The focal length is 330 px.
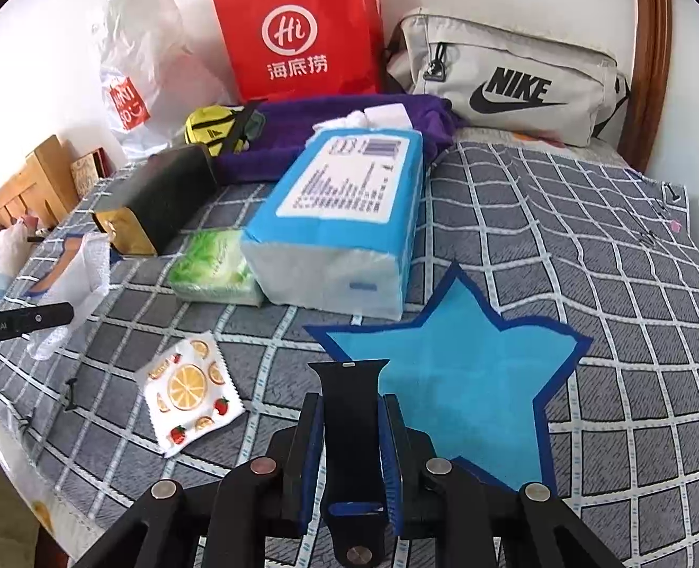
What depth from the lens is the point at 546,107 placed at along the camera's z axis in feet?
1.142

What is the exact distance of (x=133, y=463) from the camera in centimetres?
14.0

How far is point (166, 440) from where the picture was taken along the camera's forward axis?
15.0 centimetres

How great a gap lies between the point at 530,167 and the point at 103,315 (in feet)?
1.517

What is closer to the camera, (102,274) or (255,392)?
(255,392)

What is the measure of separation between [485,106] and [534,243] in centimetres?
28.1

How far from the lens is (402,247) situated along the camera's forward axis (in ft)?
0.539

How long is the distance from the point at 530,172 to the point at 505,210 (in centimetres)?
10.9

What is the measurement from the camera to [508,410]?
0.453 ft

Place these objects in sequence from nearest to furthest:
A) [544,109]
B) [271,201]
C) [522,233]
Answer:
1. [271,201]
2. [522,233]
3. [544,109]

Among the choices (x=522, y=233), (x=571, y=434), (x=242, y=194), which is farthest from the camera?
(x=242, y=194)

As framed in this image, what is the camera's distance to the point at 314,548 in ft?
0.351

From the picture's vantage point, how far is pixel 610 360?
147 mm

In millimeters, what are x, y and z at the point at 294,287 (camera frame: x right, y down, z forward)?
(-32, 2, 191)

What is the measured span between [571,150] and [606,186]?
0.106m

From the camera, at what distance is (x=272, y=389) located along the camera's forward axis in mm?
166

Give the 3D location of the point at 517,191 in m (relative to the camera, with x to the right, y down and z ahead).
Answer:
(0.157, -0.091, 0.270)

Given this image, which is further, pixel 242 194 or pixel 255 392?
pixel 242 194

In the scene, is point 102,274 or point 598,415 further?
point 102,274

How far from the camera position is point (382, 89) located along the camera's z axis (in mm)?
438

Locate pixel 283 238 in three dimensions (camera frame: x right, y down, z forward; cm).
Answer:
(-3.5, -2.4, 16.9)

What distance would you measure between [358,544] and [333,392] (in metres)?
0.056

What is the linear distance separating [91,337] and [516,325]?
319mm
